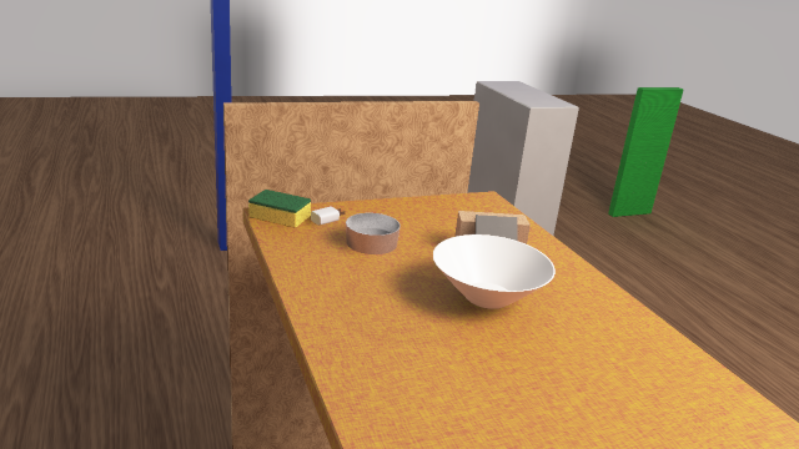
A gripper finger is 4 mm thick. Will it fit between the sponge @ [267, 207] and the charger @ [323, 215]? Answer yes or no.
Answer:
yes
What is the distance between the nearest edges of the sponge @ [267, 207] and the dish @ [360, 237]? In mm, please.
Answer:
88 mm
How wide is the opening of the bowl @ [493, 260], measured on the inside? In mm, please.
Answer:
166 mm
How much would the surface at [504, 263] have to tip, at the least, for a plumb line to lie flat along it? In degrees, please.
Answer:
43 degrees
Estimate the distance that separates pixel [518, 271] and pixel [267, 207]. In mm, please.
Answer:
428 mm
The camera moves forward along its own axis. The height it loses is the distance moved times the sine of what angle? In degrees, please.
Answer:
24 degrees
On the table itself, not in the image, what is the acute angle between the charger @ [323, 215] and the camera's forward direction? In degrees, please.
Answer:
46 degrees
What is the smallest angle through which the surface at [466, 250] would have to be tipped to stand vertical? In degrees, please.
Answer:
42 degrees
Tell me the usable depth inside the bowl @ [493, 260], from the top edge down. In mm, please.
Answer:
54 mm
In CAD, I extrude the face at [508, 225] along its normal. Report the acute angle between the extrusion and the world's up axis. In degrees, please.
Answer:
53 degrees
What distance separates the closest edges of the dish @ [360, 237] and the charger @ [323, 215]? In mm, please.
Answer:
52 mm
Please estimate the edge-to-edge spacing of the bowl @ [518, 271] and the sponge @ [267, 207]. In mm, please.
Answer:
267 mm
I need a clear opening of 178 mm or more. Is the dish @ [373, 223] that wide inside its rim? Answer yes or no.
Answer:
no
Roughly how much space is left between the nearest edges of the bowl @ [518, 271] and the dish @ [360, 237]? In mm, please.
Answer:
101 mm
